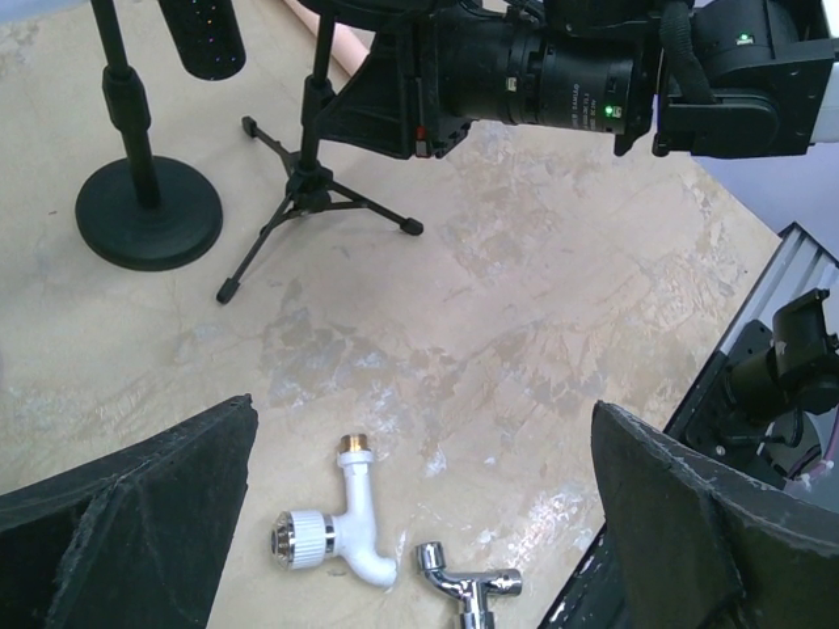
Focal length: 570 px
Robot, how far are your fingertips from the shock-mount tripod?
Approx. 35.8 cm.
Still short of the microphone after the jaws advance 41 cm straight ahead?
No.
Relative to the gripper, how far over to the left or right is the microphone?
Left: 13.4 cm.
